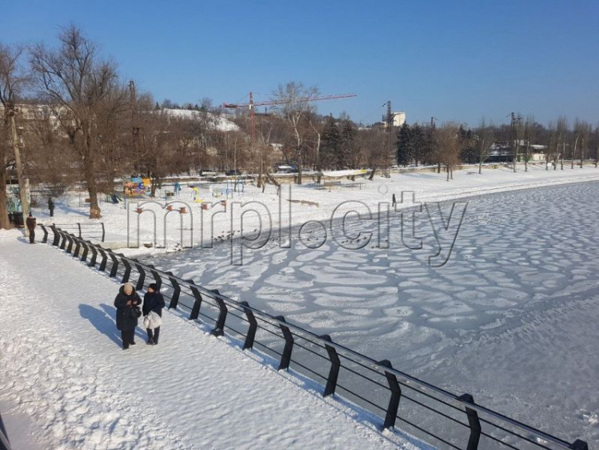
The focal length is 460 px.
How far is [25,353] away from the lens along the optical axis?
8614mm

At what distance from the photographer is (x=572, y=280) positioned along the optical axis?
14844 millimetres

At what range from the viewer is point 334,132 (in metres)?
72.9

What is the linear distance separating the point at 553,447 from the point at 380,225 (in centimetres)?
2304

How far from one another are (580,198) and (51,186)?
47.8 m

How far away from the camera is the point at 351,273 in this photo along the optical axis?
16.6m

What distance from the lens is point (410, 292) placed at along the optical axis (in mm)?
13966

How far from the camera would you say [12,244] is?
21.2 meters

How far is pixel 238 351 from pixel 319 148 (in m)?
63.2

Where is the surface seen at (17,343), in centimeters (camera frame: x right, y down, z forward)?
(-555, 234, 908)

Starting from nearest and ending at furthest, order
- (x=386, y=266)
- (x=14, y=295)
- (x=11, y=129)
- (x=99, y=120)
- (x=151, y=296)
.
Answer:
(x=151, y=296)
(x=14, y=295)
(x=386, y=266)
(x=11, y=129)
(x=99, y=120)

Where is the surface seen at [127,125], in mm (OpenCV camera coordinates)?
(-14209, -8229, 38044)

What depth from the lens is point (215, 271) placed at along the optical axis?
17.3 metres

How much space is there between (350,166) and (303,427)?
71.0m

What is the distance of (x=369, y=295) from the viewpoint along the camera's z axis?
540 inches

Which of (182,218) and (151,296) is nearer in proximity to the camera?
(151,296)

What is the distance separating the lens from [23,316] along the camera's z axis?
10787 mm

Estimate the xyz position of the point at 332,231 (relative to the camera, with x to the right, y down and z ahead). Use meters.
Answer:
(1.95, 0.40, 27.37)

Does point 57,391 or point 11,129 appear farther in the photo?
point 11,129

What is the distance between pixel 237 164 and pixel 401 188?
2903 centimetres

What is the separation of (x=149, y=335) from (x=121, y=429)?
306cm

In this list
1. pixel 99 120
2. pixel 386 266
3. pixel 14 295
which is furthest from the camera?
pixel 99 120

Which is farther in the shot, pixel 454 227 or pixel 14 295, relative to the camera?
pixel 454 227
